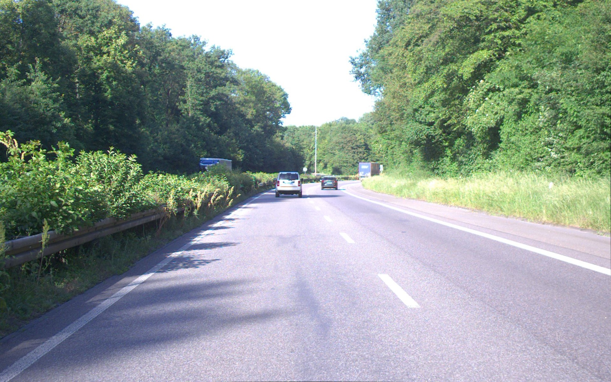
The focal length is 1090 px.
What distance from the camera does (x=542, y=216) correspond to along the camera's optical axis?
36178 millimetres

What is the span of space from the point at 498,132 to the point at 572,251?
152 ft

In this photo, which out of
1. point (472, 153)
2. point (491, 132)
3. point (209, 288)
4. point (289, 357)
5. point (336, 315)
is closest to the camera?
point (289, 357)

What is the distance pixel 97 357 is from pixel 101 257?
24.9 feet

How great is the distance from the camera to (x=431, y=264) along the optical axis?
738 inches

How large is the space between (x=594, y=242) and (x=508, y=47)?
123 feet

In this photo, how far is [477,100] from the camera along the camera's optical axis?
214 feet

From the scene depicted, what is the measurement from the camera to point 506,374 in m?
8.42

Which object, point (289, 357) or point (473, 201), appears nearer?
point (289, 357)

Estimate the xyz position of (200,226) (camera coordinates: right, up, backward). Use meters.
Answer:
(-2.88, -1.09, -30.61)

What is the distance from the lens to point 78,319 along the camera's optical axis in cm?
1132

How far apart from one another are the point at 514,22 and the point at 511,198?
2099cm

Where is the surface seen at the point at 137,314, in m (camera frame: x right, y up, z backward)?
(-1.80, -1.36, -11.79)

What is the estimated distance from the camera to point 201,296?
13.6 meters

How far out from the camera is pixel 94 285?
1448 centimetres

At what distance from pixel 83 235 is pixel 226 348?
20.6 feet

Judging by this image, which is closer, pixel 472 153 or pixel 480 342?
pixel 480 342

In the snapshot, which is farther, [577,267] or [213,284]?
[577,267]

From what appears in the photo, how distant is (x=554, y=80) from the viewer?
150ft

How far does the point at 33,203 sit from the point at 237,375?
6969 mm

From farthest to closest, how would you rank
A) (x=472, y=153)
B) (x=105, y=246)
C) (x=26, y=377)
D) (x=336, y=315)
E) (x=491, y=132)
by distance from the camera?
(x=472, y=153), (x=491, y=132), (x=105, y=246), (x=336, y=315), (x=26, y=377)

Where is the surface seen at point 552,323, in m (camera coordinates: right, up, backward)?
(2.54, -1.39, -11.12)

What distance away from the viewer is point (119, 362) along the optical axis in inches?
344
